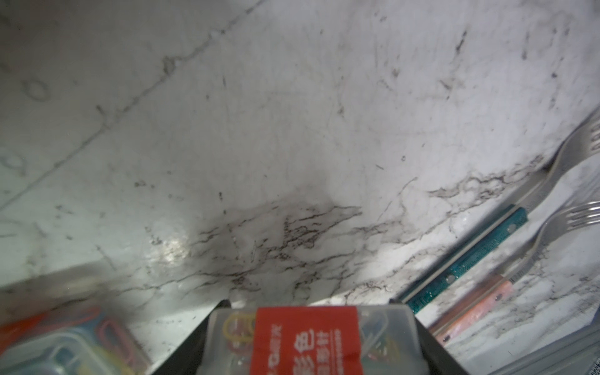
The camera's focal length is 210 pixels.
Query: Operator check: the pink-handled fork at x=471, y=304 left or right of TCP?
Result: Right
Query: How far must the fingertips go to be at the green-handled fork at x=471, y=256?
Result: 0.106 m
Query: how far in front of the tool tip is the pink-handled fork at x=471, y=304, along the approach
Result: 0.038 m
